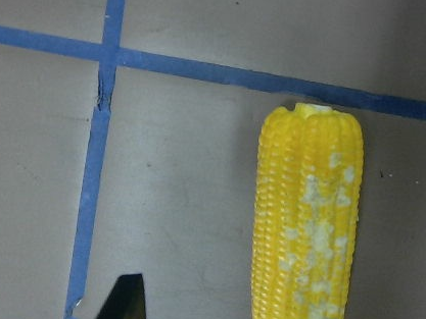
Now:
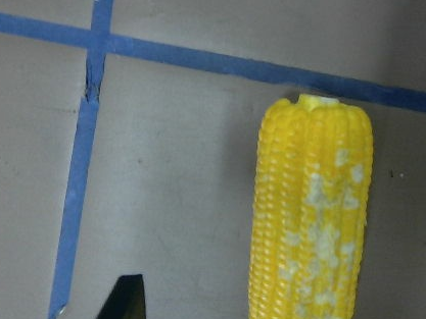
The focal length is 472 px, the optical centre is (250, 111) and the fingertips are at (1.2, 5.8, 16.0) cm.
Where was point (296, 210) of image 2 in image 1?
[294, 208]
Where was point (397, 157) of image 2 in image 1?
[386, 159]
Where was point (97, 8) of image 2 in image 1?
[108, 24]
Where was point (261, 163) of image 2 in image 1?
[261, 166]
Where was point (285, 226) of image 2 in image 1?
[284, 223]
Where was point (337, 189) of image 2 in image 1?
[331, 188]
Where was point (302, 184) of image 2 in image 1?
[299, 184]
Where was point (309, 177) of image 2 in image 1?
[305, 178]
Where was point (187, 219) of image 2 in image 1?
[193, 217]
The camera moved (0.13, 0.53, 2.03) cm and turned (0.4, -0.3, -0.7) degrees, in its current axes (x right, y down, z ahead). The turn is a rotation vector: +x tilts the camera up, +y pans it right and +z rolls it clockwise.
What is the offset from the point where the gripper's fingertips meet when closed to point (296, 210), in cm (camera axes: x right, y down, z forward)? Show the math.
In image 1: (294, 208)
Lens distortion: small
With the camera's turn undone = (294, 208) rotated by (-0.4, 0.3, 0.7) degrees = (295, 212)
Parallax in y = 212 - 210 = 2 px, too small to triangulate
Depth by eye ~ 19.6 cm
Right of the camera = (x - centre x) * depth / focal length = (296 - 250) * 19.6 / 472 = 1.9 cm
Down from the camera = (y - centre y) * depth / focal length = (210 - 111) * 19.6 / 472 = 4.1 cm
From the fingertips = (right, down, depth) - fingertips = (1.9, 4.1, 19.6) - (1.2, 5.8, 16.0) = (0.7, -1.7, 3.6) cm
Between the fingers? no
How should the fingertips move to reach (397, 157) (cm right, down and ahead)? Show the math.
In image 1: (386, 159)
Lens distortion: small
With the camera's turn undone = (386, 159) rotated by (-0.4, 0.3, 0.7) degrees = (388, 164)
Parallax in x = 388 - 397 = -9 px, too small to triangulate
Depth by eye ~ 23.7 cm
Right of the camera = (x - centre x) * depth / focal length = (397 - 250) * 23.7 / 472 = 7.4 cm
Down from the camera = (y - centre y) * depth / focal length = (157 - 111) * 23.7 / 472 = 2.3 cm
From the fingertips = (right, down, depth) - fingertips = (7.4, 2.3, 23.7) - (1.2, 5.8, 16.0) = (6.2, -3.5, 7.7) cm
Between the fingers? no
